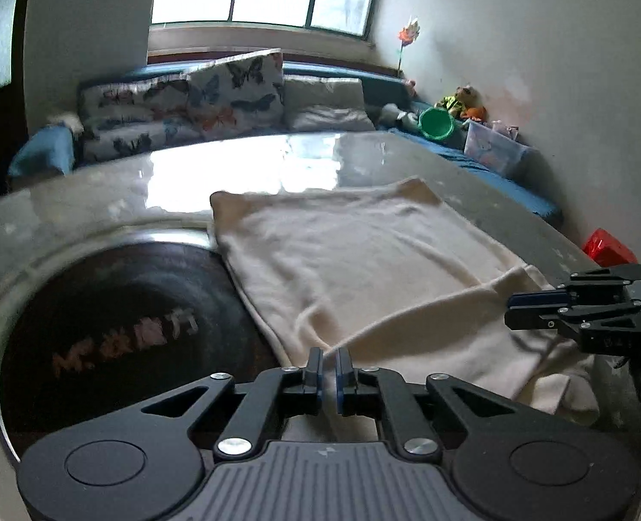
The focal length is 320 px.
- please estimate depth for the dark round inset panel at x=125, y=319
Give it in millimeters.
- 191 millimeters
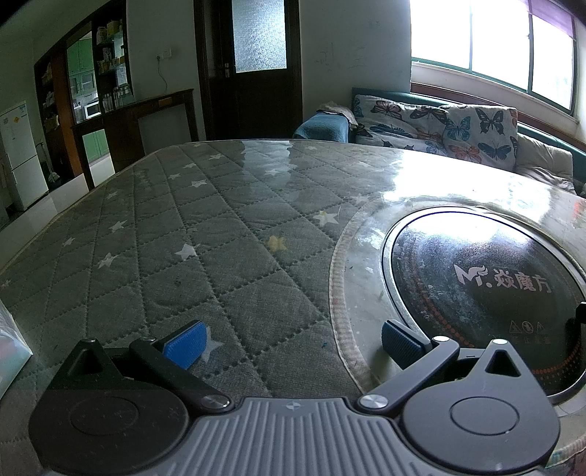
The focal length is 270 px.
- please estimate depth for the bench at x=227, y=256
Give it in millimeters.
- 219 millimeters
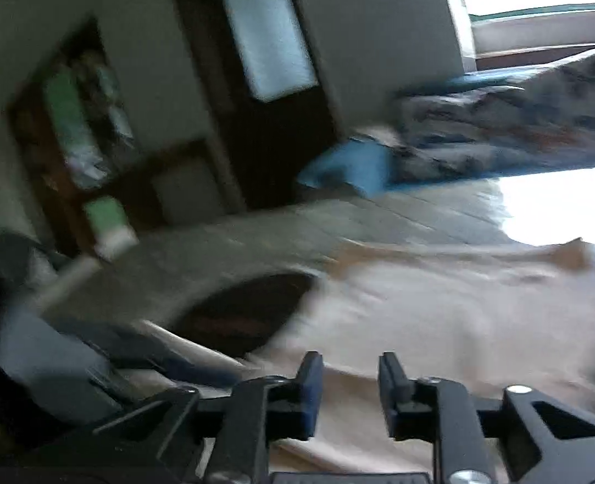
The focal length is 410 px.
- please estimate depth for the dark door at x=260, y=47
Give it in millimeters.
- 2594 millimeters
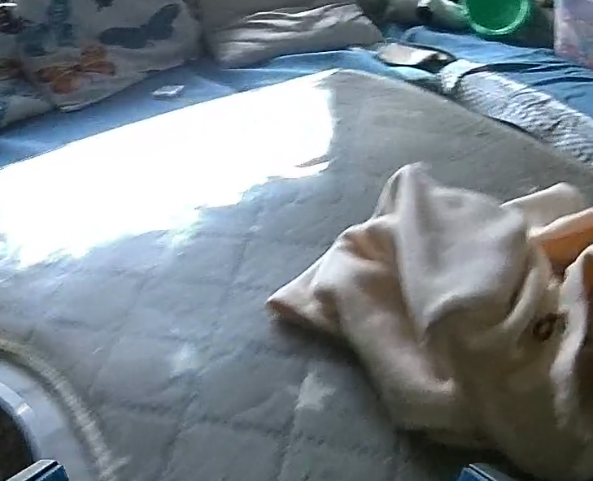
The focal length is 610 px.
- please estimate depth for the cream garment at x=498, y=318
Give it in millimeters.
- 243 millimeters
